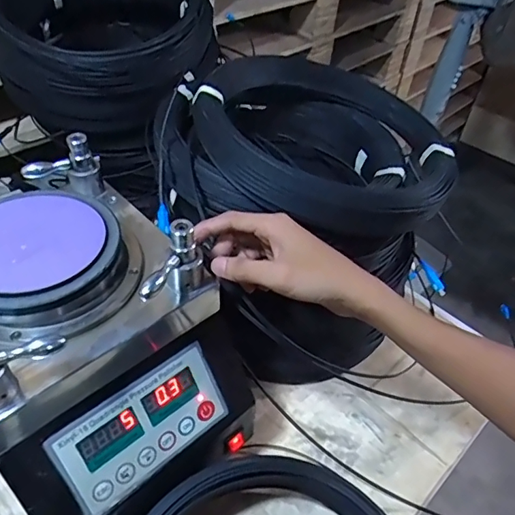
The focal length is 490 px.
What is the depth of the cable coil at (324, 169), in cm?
59.5
